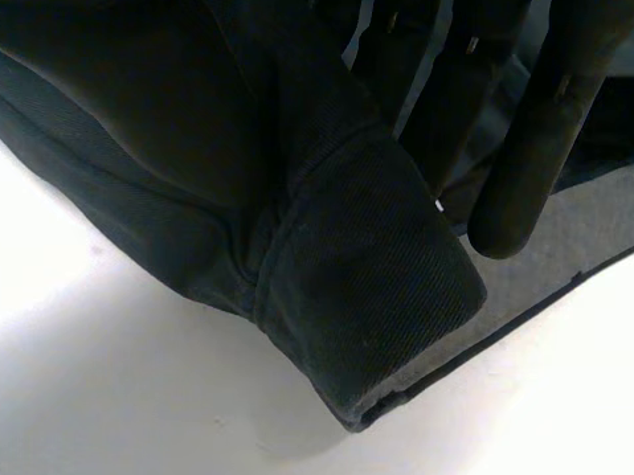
From the camera's point of view, how much farther is pixel (164, 306) than pixel (52, 438)? Give it in centimetres. Answer: My estimate is 2.2 cm.
From the camera's point of view, how much farther is pixel (616, 301) than pixel (23, 262)? Give it in centimetres. Answer: My estimate is 8.7 cm.
Which is closer to where the photo was taken from, pixel (548, 265) or pixel (107, 357)? Answer: Pixel (107, 357) is closest.
From the camera, how far is pixel (143, 320)? Give it in centimetres. Answer: Looks like 15.5 cm.
